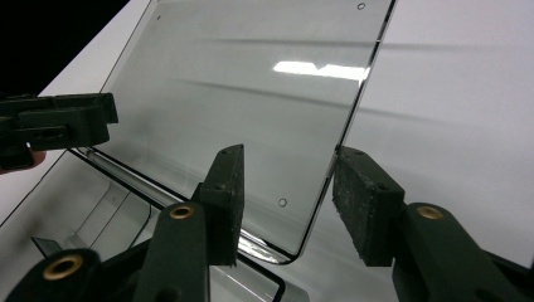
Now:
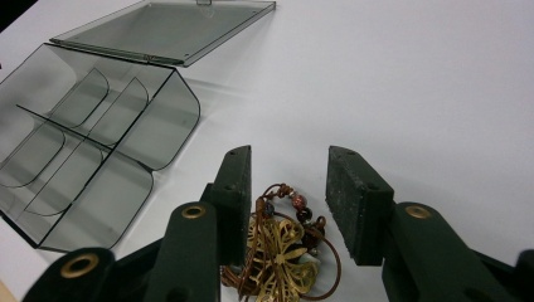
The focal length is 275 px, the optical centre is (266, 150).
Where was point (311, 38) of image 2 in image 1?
[498, 162]
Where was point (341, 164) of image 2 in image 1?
on the gripper
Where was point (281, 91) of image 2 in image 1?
hidden
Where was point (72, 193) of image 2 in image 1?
out of view
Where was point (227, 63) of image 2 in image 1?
hidden
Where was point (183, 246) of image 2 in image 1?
on the gripper
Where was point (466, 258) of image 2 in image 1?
on the gripper
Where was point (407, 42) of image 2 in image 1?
out of view
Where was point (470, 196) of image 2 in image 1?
out of view
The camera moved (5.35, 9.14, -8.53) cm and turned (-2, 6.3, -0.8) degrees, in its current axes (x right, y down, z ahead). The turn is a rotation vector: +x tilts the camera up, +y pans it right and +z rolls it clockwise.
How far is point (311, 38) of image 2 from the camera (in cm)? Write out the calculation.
Same point in image 1: (498, 162)
Lens distortion: small
With the camera's turn undone = (498, 162) rotated by (2, -6.3, 0.8) degrees = (450, 155)
Shift in x = 450 - 311 = 139 px
Pixels from centre = 450 - 266 = 184 px
Depth = (focal length × move right - pixels from centre × move ahead) / shift = (275 × 5.35 - 184 × (-8.53)) / 139 = (1471.25 - (-1569.52)) / 139 = 3040.77 / 139 = 21.9 cm
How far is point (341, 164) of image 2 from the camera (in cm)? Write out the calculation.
Same point in image 1: it moves with the camera, so can't triangulate
Estimated depth ≈ 9.0 cm
